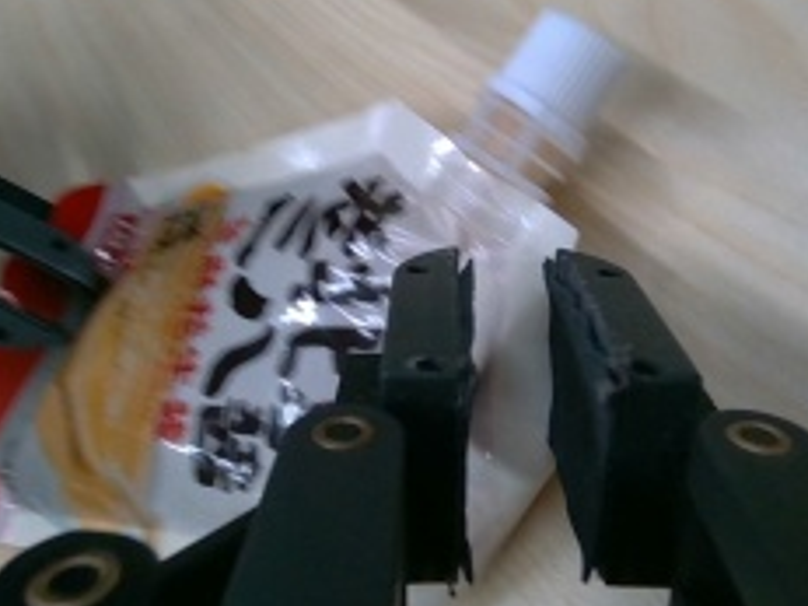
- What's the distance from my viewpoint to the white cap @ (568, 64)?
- about 13.0 cm
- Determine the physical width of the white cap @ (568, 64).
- about 1.8 cm
